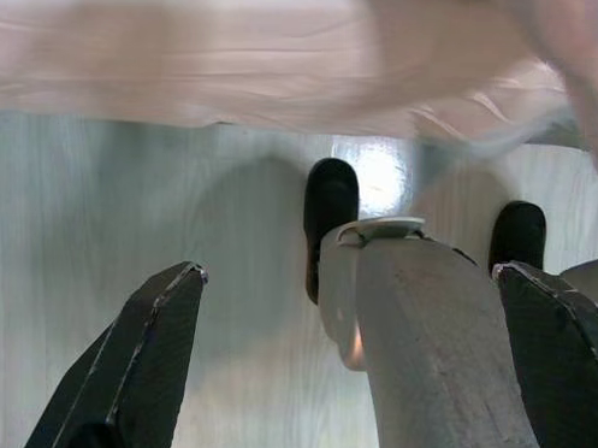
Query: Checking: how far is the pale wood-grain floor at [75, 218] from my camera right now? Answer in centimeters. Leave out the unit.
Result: 65.2
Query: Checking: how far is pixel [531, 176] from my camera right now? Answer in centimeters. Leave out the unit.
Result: 63.0
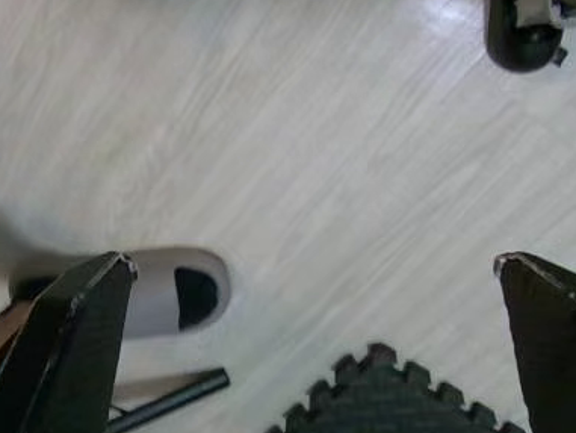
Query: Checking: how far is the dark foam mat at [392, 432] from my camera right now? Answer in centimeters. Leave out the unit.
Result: 74.5
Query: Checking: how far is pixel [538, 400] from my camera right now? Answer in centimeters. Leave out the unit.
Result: 9.5
